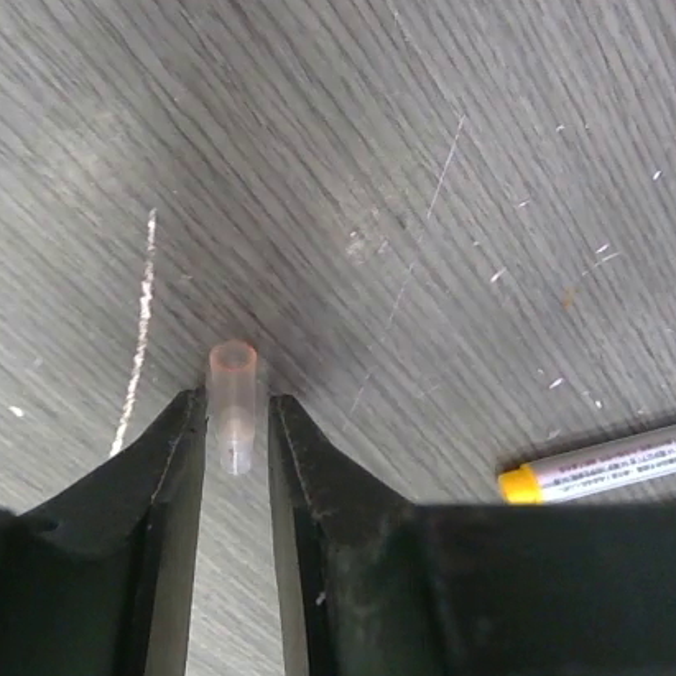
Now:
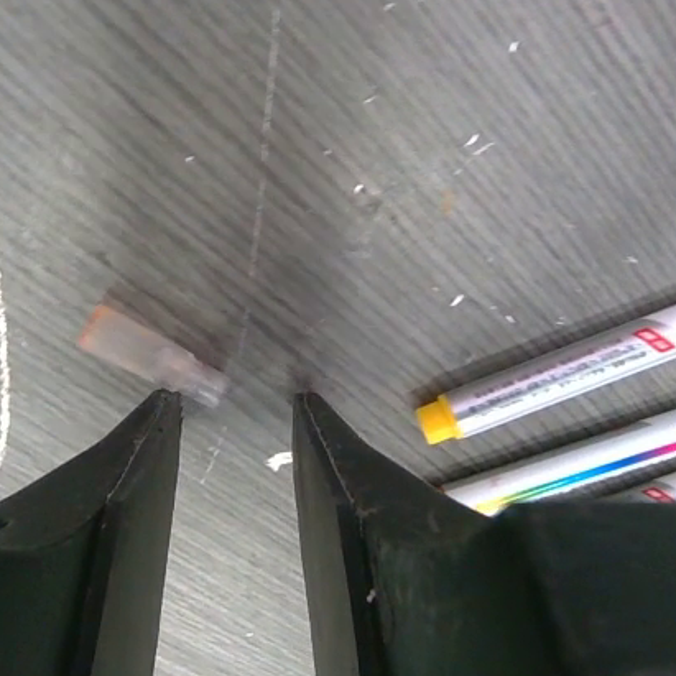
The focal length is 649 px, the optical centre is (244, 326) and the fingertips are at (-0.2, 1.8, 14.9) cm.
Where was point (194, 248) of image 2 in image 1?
[336, 312]
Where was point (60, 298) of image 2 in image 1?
[200, 342]
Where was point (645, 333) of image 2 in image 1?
out of view
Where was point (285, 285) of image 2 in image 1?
[409, 353]
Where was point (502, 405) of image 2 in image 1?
[584, 481]
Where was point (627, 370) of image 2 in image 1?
out of view
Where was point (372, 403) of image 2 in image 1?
[460, 465]
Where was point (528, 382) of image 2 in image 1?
[610, 462]
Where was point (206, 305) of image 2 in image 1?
[334, 363]
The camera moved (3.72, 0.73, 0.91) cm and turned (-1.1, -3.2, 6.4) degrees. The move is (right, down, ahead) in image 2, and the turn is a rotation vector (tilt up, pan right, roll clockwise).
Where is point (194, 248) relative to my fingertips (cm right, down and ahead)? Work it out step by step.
Match in image 1: (336, 312)
Lens distortion: small
Without the rotation = (336, 312) rotated by (1.1, 3.2, -6.4) degrees = (370, 287)
Shift in x = 370 − 194 = 176 px
Pixels from centre = 370 − 244 = 126 px
Depth = (focal length × move right − pixels from centre × move ahead) ÷ shift = (649 × 3.72 − 126 × 0.91) ÷ 176 = (2414.28 − 114.66) ÷ 176 = 2299.62 ÷ 176 = 13.1 cm
Right of the camera = (x − centre x) × depth ÷ focal length = (194 − 244) × 13.1 ÷ 649 = -1.0 cm
Down from the camera = (y − centre y) × depth ÷ focal length = (248 − 326) × 13.1 ÷ 649 = -1.6 cm
Offset = (right, down, depth) − fingertips = (-1.0, -1.6, 13.1) − (-0.2, 1.8, 14.9) = (-0.8, -3.4, -1.8) cm
Between the fingers? no
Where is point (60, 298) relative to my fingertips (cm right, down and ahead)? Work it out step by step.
Match in image 1: (200, 342)
Lens distortion: small
Without the rotation = (200, 342) rotated by (1.1, 3.2, -6.4) degrees = (238, 332)
Shift in x = 238 − 60 = 178 px
Pixels from centre = 238 − 244 = -6 px
Depth = (focal length × move right − pixels from centre × move ahead) ÷ shift = (649 × 3.72 − (-6) × 0.91) ÷ 178 = (2414.28 − (-5.46)) ÷ 178 = 2419.74 ÷ 178 = 13.6 cm
Right of the camera = (x − centre x) × depth ÷ focal length = (60 − 244) × 13.6 ÷ 649 = -3.9 cm
Down from the camera = (y − centre y) × depth ÷ focal length = (298 − 326) × 13.6 ÷ 649 = -0.6 cm
Offset = (right, down, depth) − fingertips = (-3.9, -0.6, 13.6) − (-0.2, 1.8, 14.9) = (-3.7, -2.4, -1.3) cm
Between the fingers? no
